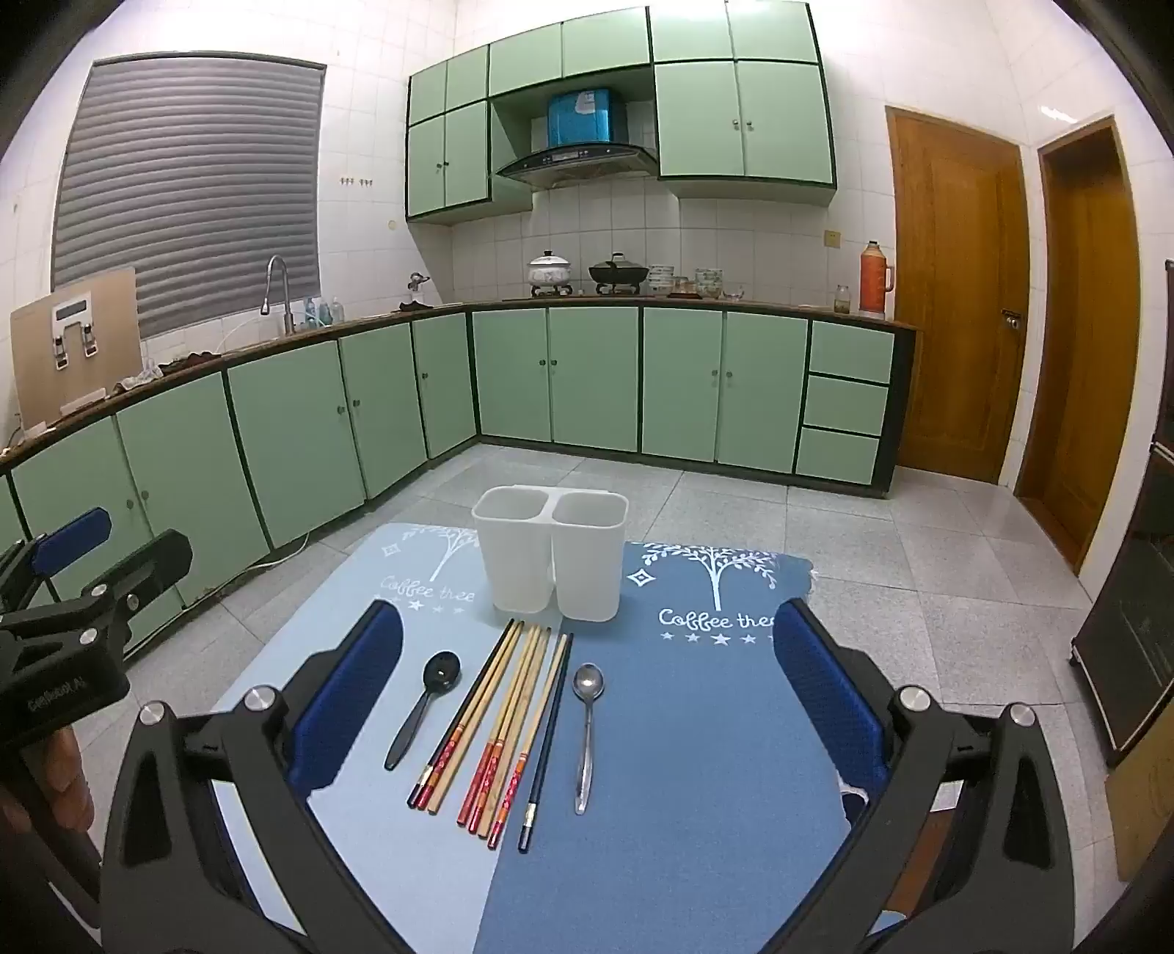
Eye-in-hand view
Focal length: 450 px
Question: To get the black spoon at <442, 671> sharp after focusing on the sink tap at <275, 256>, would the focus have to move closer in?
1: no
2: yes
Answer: 2

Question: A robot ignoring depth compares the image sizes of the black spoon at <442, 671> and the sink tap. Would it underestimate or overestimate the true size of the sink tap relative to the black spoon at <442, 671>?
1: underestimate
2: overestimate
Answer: 1

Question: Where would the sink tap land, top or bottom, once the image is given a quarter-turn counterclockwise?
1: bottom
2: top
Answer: 1

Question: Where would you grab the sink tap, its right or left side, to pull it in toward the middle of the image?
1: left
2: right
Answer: 2

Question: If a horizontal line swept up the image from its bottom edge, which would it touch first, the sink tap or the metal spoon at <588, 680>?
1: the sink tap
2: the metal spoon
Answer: 2

